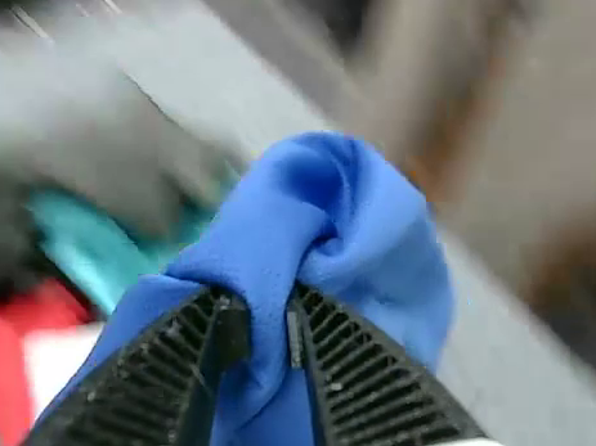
Quick one: depth of the spot at pixel <538, 369>? A rough figure will do. Spell it out.

forty-nine centimetres

What's farther from the viewpoint: the spot at pixel <214, 61> or the teal shirt near <103, 255>?

the spot at pixel <214, 61>

What's the distance between the teal shirt near <103, 255> and the spot at pixel <22, 379>? A rough figure will do. Spell it out.

eight centimetres

How far from the camera would you say the spot at pixel <527, 343> is? A rough figure will do. Spell it out.

fifty-one centimetres

Estimate the camera's range to the spot at pixel <188, 312>. A rough figure will do. Spell it out.

twelve centimetres

How far back from the lens is the spot at pixel <22, 379>? A rough figure will do. Spell it out.

thirty-four centimetres

Let me know the depth of the spot at pixel <558, 373>. A rough figure will do. Spell it out.

fifty centimetres

